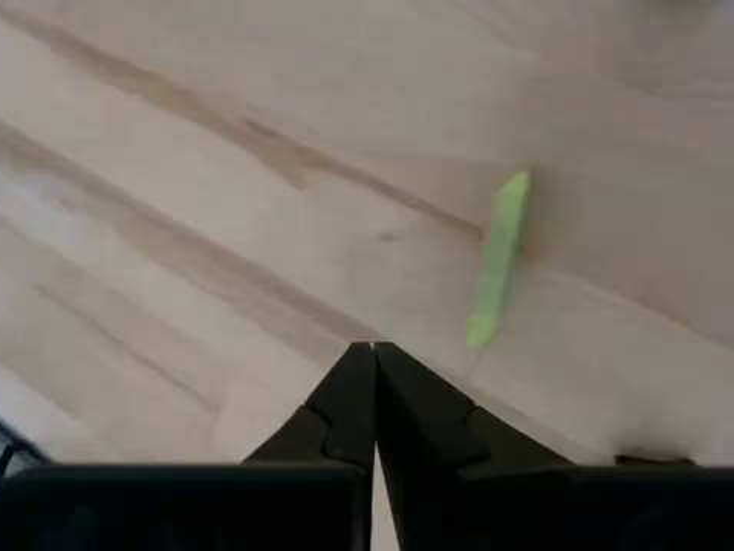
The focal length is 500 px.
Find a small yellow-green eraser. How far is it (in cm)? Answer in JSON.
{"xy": [511, 196], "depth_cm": 13.3}
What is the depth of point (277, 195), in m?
0.17
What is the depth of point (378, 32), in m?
0.13
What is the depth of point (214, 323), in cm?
19.8
